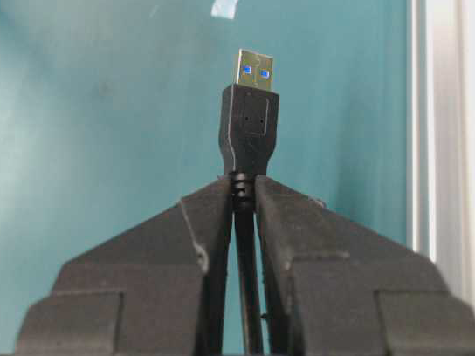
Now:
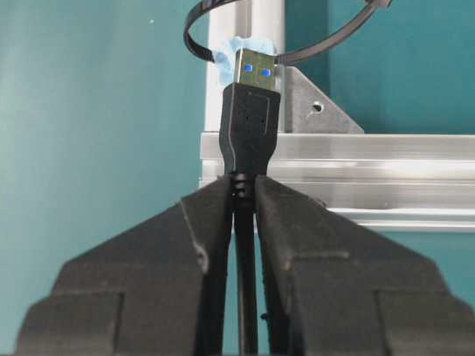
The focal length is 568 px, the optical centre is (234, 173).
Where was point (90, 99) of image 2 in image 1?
out of view
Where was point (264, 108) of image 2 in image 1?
moved
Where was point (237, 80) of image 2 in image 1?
moved
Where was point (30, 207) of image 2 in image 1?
out of view
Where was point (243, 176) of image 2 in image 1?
moved
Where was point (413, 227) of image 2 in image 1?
out of view
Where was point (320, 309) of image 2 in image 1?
on the gripper
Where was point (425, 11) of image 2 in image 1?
out of view
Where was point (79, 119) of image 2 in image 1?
out of view
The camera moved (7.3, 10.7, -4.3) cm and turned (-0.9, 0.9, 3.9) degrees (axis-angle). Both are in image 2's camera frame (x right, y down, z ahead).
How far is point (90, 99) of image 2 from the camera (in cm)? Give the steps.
In image 1: out of view, so can't triangulate
Estimated depth: about 24.1 cm
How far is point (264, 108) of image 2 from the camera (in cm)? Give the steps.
In image 1: it moved, so can't triangulate
Estimated depth: about 16.5 cm
